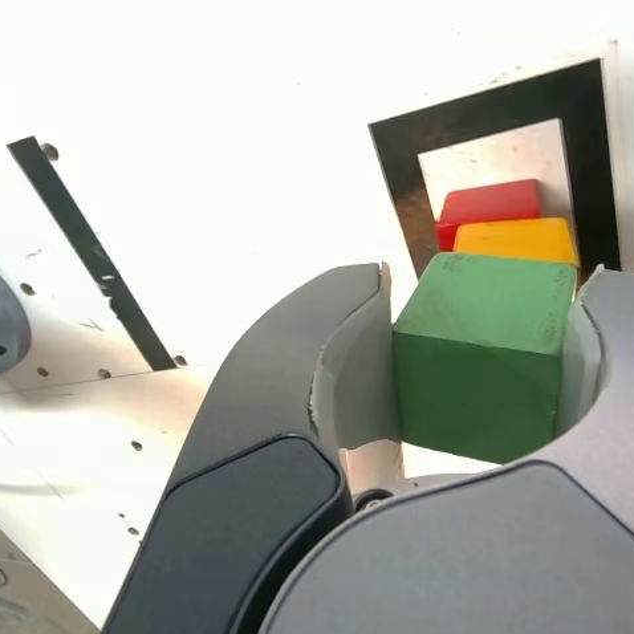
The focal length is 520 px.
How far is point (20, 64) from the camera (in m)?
0.244
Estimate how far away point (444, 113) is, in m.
0.220
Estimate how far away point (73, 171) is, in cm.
27.0
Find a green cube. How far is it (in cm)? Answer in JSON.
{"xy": [480, 357], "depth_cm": 11.4}
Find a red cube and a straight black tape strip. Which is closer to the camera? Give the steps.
Red cube: pixel (488, 204), depth ≈ 21.5 cm
Straight black tape strip: pixel (89, 252), depth ≈ 29.6 cm
Compare the depths: 21.5 < 29.6
Answer: red cube
